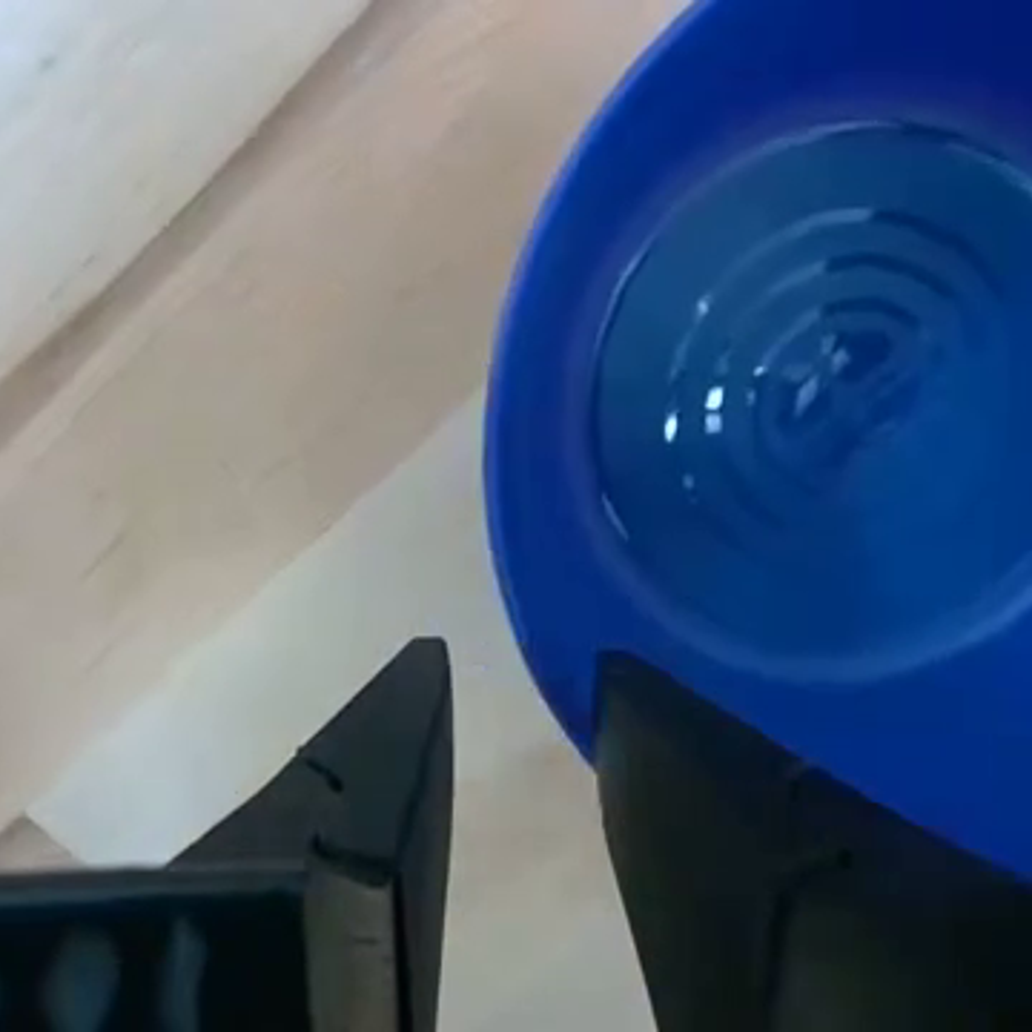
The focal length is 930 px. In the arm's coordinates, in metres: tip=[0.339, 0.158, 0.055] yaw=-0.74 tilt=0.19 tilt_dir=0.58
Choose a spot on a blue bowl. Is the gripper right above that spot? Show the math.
Blue bowl: pixel (921, 457)
Going straight down, the gripper lands at: (498, 597)
Error right in the image ≈ 0.065 m
Error up in the image ≈ 0.024 m
Image right, in the arm's axes = (cos(yaw), sin(yaw)) = (cos(-0.74), sin(-0.74)) = (0.738, -0.674)
Image up, in the arm's axes = (-sin(yaw), cos(yaw)) = (0.674, 0.738)
Move = error right * image right + error up * image up = 0.065 * (0.738, -0.674) + 0.024 * (0.674, 0.738) = (0.064, -0.026) m
Goal = tip + move = (0.339, 0.158) + (0.064, -0.026) = (0.403, 0.132) m
Length of the move = sqrt(0.064^2 + (-0.026)^2) = 0.069 m
Lined up (within 0.02 m)? 0.069 >= 0.02, so no
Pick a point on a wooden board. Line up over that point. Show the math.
Wooden board: pixel (279, 359)
Going straight down, the gripper lands at: (498, 597)
Error right in the image ≈ -0.034 m
Error up in the image ≈ 0.039 m
Image right, in the arm's axes = (cos(yaw), sin(yaw)) = (cos(-0.74), sin(-0.74)) = (0.738, -0.674)
Image up, in the arm's axes = (-sin(yaw), cos(yaw)) = (0.674, 0.738)
Move = error right * image right + error up * image up = -0.034 * (0.738, -0.674) + 0.039 * (0.674, 0.738) = (0.001, 0.052) m
Goal = tip + move = (0.339, 0.158) + (0.001, 0.052) = (0.340, 0.210) m
Length of the move = sqrt(0.001^2 + 0.052^2) = 0.052 m
Lined up already (within 0.02 m)? 0.052 >= 0.02, so no
